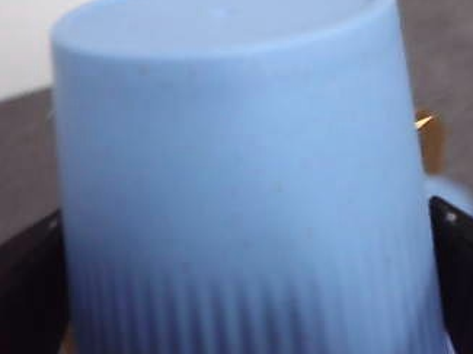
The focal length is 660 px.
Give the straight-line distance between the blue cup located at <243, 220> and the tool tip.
4.7 centimeters

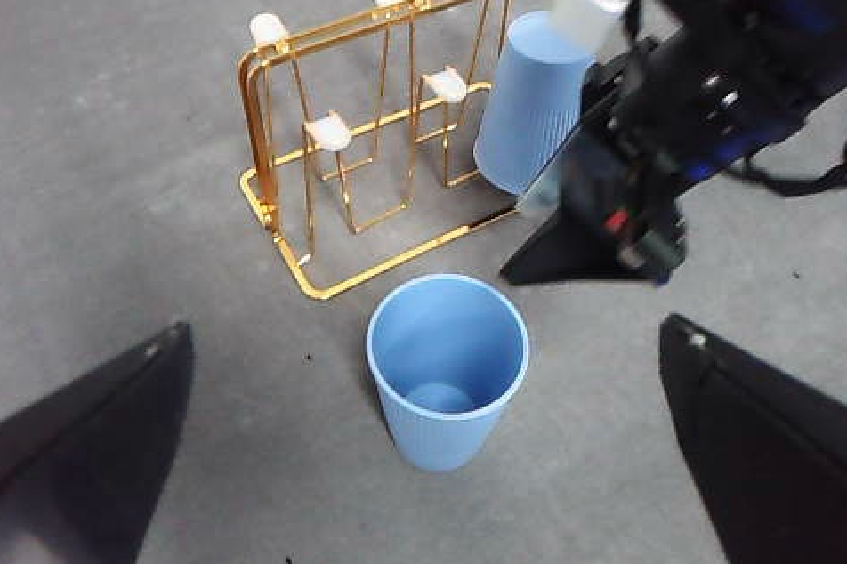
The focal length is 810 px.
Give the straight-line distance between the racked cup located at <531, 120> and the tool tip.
41.2 centimeters

